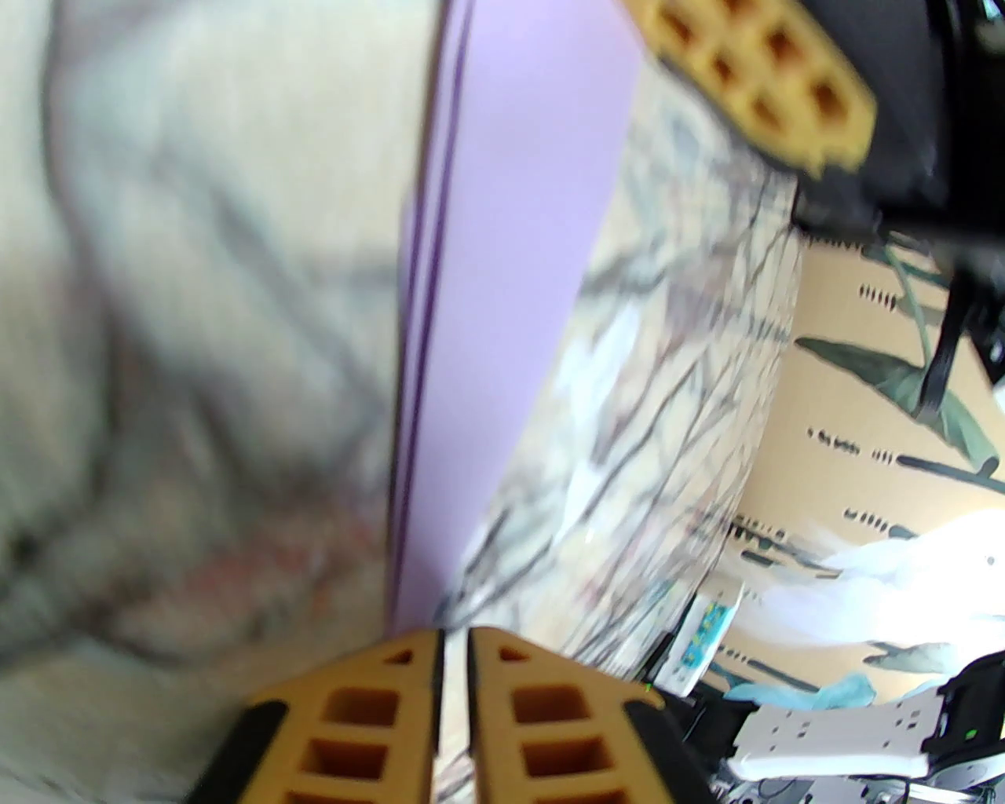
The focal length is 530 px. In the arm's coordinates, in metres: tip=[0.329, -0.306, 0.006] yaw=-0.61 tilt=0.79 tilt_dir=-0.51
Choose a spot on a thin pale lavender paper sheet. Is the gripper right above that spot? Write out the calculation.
Thin pale lavender paper sheet: at (550, 71)
Spot straight below the gripper: (427, 628)
Gap right in the picture ≈ 0.023 m
Gap up in the picture ≈ 0.096 m
Picture right, in the arm's axes = (cos(yaw), sin(yaw)) = (cos(-0.61), sin(-0.61)) = (0.820, -0.573)
Picture up, in the arm's axes = (-sin(yaw), cos(yaw)) = (0.573, 0.820)
Move = gap right * picture right + gap up * picture up = 0.023 * (0.820, -0.573) + 0.096 * (0.573, 0.820) = (0.074, 0.066) m
Goal = tip + move = (0.329, -0.306) + (0.074, 0.066) = (0.403, -0.240) m
Distance to move = sqrt(0.074^2 + 0.066^2) = 0.099 m
Lined up (within 0.02 m)? 0.099 >= 0.02, so no
